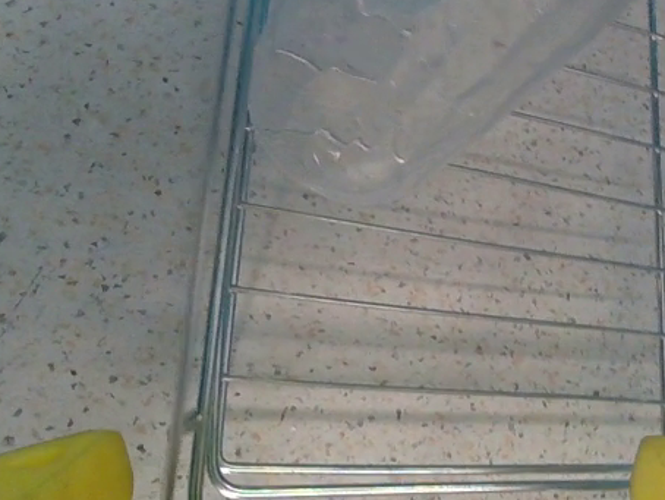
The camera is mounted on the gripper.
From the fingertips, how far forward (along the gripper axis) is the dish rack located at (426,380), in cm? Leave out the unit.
12.5
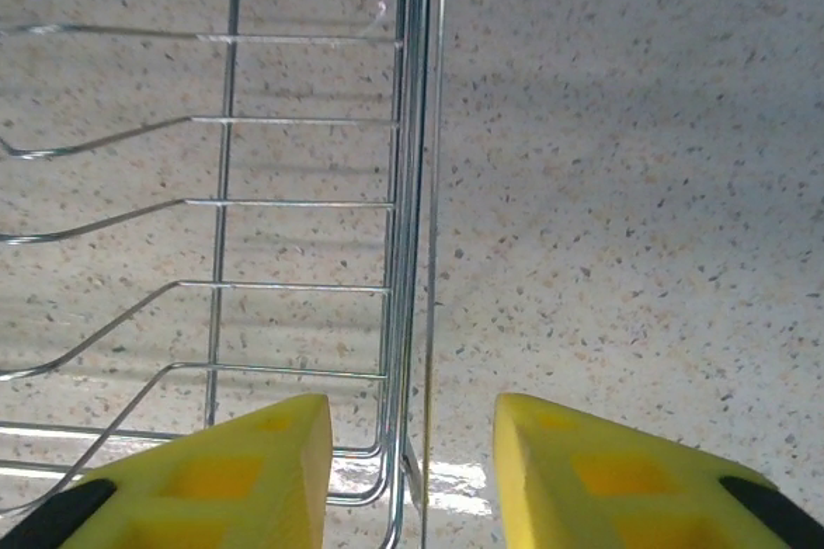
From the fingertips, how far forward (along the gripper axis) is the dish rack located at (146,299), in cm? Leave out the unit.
12.1
